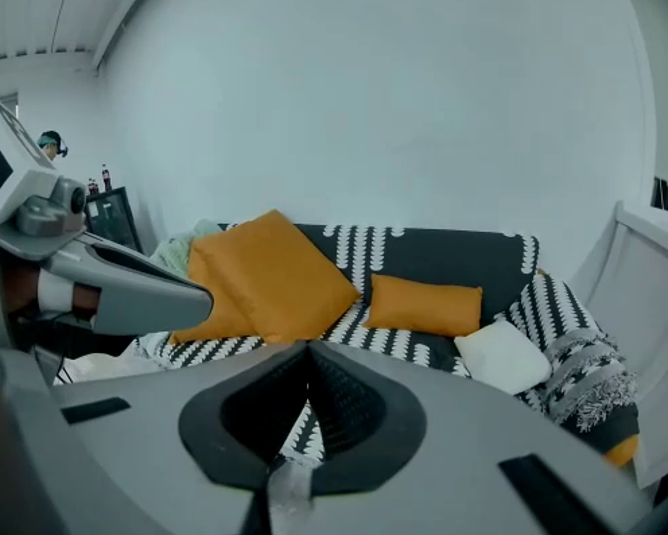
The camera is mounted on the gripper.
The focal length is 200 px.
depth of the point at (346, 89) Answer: Close to 56.3 cm.
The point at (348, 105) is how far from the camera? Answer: Its depth is about 59.1 cm.
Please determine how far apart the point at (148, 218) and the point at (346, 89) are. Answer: About 198.5 cm, straight-line.
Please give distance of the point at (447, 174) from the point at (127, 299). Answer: ~80.0 cm
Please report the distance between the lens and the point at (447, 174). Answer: Its depth is about 60.8 cm.
